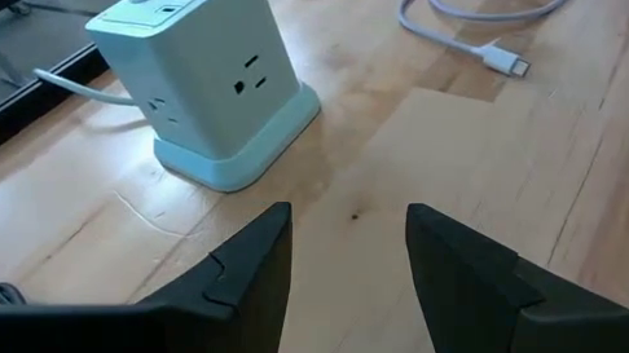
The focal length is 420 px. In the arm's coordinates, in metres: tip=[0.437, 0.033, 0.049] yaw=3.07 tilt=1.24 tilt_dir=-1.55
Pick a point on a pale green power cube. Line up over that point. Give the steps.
Pale green power cube: at (212, 66)
Where the gripper would land: (384, 322)
Offset right in the image ≈ -0.054 m
Offset up in the image ≈ 0.095 m
Image right, in the arm's axes = (cos(yaw), sin(yaw)) = (cos(3.07), sin(3.07)) = (-0.997, 0.072)
Image up, in the arm's axes = (-sin(yaw), cos(yaw)) = (-0.072, -0.997)
Move = offset right × image right + offset up × image up = -0.054 × (-0.997, 0.072) + 0.095 × (-0.072, -0.997) = (0.047, -0.099) m
Goal = tip + move = (0.437, 0.033) + (0.047, -0.099) = (0.484, -0.066) m
Distance to move = √(0.047² + (-0.099)²) = 0.110 m
Lined up already (within 0.02 m)? 0.110 ≥ 0.02, so no
